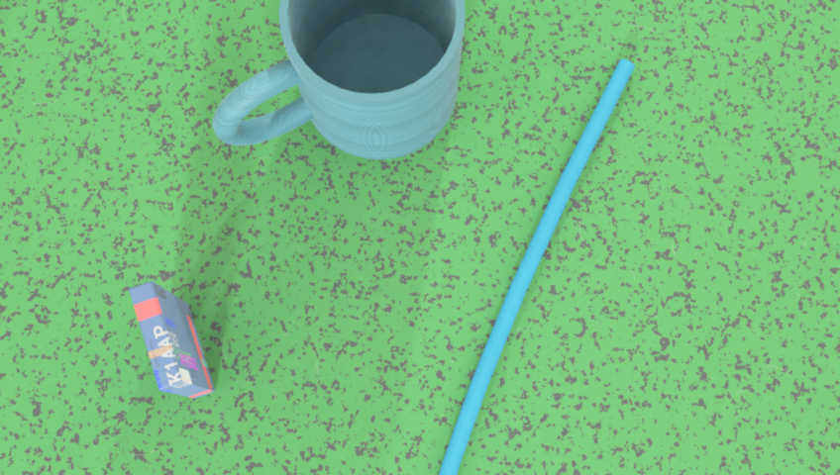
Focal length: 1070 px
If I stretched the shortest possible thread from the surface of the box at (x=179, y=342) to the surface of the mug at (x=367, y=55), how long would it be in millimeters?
~60 millimeters

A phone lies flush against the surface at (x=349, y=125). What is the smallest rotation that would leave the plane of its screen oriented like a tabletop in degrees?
~90 degrees

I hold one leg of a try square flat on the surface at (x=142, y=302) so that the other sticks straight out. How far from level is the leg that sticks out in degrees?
~90 degrees

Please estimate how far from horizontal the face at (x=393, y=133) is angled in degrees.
~90 degrees

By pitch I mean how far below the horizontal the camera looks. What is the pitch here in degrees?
~79 degrees

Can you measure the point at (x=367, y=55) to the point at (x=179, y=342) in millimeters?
~146 millimeters

